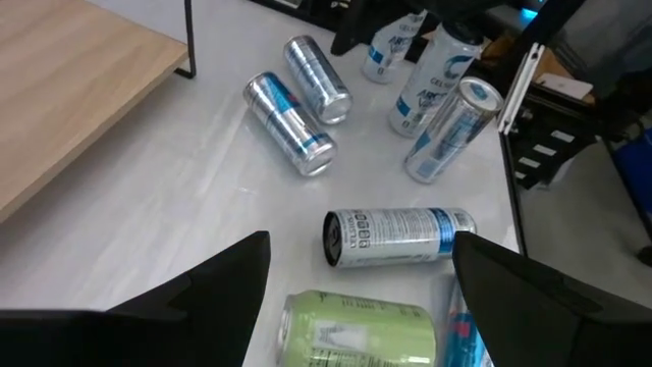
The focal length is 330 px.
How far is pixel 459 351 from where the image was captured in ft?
0.972

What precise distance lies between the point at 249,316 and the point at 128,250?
0.270 m

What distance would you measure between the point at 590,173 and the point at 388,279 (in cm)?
240.5

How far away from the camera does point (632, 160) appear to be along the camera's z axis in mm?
2199

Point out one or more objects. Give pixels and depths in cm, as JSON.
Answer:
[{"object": "green can", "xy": [351, 326], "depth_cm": 24.8}]

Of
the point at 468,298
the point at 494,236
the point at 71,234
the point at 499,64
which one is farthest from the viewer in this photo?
the point at 499,64

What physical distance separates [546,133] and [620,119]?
0.431ft

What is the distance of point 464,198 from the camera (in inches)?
18.02

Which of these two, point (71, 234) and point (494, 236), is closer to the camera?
point (71, 234)

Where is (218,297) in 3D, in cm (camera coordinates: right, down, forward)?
(-2.3, 2.3, 6.8)

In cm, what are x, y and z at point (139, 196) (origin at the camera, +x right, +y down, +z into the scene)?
(-19.3, 0.9, 33.3)

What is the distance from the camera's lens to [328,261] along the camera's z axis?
346 millimetres

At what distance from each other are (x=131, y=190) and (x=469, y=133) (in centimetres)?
36.7

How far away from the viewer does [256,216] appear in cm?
35.6

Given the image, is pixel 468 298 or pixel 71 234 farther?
pixel 71 234

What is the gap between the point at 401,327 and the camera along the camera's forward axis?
0.849 ft

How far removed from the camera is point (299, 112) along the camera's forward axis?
0.390 meters

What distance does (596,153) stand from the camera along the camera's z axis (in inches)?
89.69
